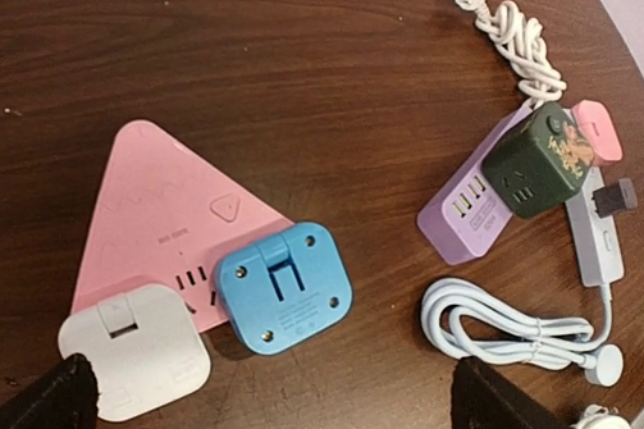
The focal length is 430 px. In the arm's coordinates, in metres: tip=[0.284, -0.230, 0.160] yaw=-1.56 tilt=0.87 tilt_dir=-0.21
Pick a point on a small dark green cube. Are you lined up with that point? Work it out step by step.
Small dark green cube: pixel (535, 168)
Going straight down, the gripper lands at: (214, 361)
Error right in the picture ≈ 0.197 m
Error up in the picture ≈ 0.109 m
Picture right, in the arm's axes = (cos(yaw), sin(yaw)) = (cos(-1.56), sin(-1.56)) = (0.011, -1.000)
Picture up, in the arm's axes = (-sin(yaw), cos(yaw)) = (1.000, 0.011)
Move = error right * picture right + error up * picture up = 0.197 * (0.011, -1.000) + 0.109 * (1.000, 0.011) = (0.111, -0.196) m
New position = tip + move = (0.284, -0.230) + (0.111, -0.196) = (0.395, -0.426) m
Length of the move = sqrt(0.111^2 + (-0.196)^2) = 0.225 m
Lined up (within 0.02 m)? 0.225 >= 0.02, so no
